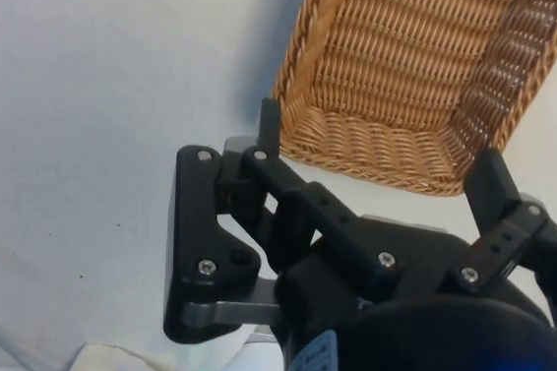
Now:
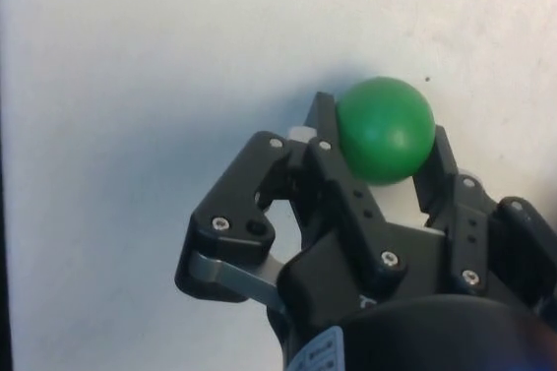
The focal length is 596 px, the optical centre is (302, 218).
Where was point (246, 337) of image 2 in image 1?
[102, 95]
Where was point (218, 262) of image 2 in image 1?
moved
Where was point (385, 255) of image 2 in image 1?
moved
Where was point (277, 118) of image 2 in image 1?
out of view
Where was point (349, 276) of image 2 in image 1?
moved
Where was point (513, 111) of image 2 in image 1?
out of view
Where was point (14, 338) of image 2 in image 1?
out of view
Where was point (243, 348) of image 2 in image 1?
[102, 106]
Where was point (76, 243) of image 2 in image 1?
out of view
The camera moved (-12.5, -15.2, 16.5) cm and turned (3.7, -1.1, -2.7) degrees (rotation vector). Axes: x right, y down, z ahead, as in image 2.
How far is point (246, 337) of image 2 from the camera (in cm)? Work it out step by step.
Same point in image 1: (102, 95)
Lens distortion: small
Without the rotation = (102, 95) rotated by (-3.7, 1.1, 2.7) degrees = (122, 126)
Shift in y = 126 - 337 = -211 px
Pixels from centre = 126 - 218 = -92 px
Depth = (focal length · move down - pixels from centre · move ahead) / shift = (596 · (-15.2) - (-92) · 16.5) / (-211) = (-9059.2 - (-1518)) / (-211) = -7541.2 / (-211) = 35.7 cm
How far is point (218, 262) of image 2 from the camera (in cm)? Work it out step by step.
Same point in image 1: it moved, so can't triangulate
Depth by eye ≈ 15.1 cm
